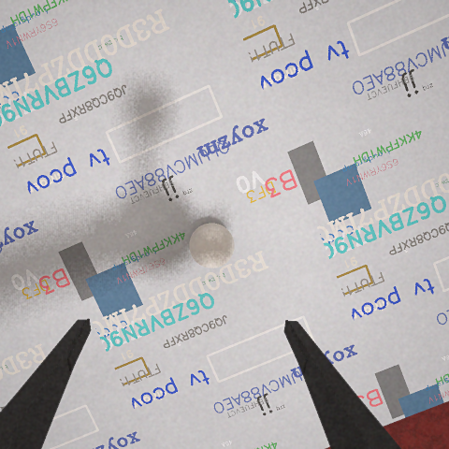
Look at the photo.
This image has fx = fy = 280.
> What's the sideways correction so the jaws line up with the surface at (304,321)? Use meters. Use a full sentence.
Measured sideways from the fingers, the position of the surface at (304,321) is 0.122 meters right.
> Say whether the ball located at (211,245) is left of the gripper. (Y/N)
N.
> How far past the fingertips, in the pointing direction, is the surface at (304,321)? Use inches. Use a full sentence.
The approach-axis offset between the TCP and the surface at (304,321) is 5.1 inches.
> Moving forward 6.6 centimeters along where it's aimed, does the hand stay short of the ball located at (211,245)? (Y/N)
Y.
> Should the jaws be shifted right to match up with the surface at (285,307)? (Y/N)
Y.
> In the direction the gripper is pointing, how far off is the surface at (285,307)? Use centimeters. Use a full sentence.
Only counting the approach direction, the surface at (285,307) is forward of the fingertip plane by 13.3 centimeters.
